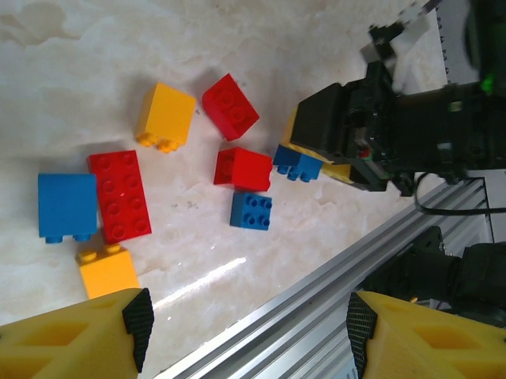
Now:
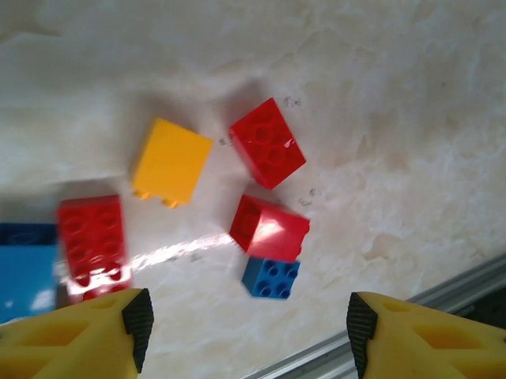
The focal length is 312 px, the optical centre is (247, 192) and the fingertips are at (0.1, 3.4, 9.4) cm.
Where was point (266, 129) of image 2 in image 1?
[228, 95]
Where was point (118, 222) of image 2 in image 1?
[136, 163]
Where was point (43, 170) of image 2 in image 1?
[71, 134]
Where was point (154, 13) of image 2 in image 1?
[140, 25]
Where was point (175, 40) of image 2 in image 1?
[155, 43]
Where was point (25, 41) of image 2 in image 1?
[54, 43]
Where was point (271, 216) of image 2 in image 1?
[243, 154]
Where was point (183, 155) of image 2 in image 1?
[177, 108]
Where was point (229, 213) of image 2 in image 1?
[211, 166]
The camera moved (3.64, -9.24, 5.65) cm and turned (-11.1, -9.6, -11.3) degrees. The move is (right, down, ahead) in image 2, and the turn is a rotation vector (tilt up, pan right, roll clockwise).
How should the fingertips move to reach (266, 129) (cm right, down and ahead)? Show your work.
In image 1: (228, 95)
Lens distortion: small
With the camera's turn undone = (228, 95) rotated by (11.1, 9.6, 11.3) degrees = (309, 26)
Shift in y = 26 - 129 = -103 px
Pixels from centre = 26 - 192 = -166 px
Depth = (focal length * move down - pixels from centre * move ahead) / shift = (312 * (-9.24) - (-166) * 5.65) / (-103) = (-2882.88 - (-937.9)) / (-103) = -1944.98 / (-103) = 18.9 cm
Right of the camera = (x - centre x) * depth / focal length = (266 - 247) * 18.9 / 312 = 1.2 cm
Down from the camera = (y - centre y) * depth / focal length = (129 - 192) * 18.9 / 312 = -3.8 cm
Offset = (right, down, depth) - fingertips = (1.2, -3.8, 18.9) - (0.1, 3.4, 9.4) = (1.1, -7.2, 9.5) cm
Would the fingertips close on that exact spot? no
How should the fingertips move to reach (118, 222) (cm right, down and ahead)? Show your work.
In image 1: (136, 163)
Lens distortion: small
With the camera's turn undone = (136, 163) rotated by (11.1, 9.6, 11.3) degrees = (202, 87)
Shift in y = 87 - 222 = -135 px
Pixels from centre = 87 - 192 = -105 px
Depth = (focal length * move down - pixels from centre * move ahead) / shift = (312 * (-9.24) - (-105) * 5.65) / (-135) = (-2882.88 - (-593.25)) / (-135) = -2289.63 / (-135) = 17.0 cm
Right of the camera = (x - centre x) * depth / focal length = (118 - 247) * 17.0 / 312 = -7.0 cm
Down from the camera = (y - centre y) * depth / focal length = (222 - 192) * 17.0 / 312 = 1.6 cm
Offset = (right, down, depth) - fingertips = (-7.0, 1.6, 17.0) - (0.1, 3.4, 9.4) = (-7.1, -1.8, 7.6) cm
Would the fingertips close on that exact spot? no
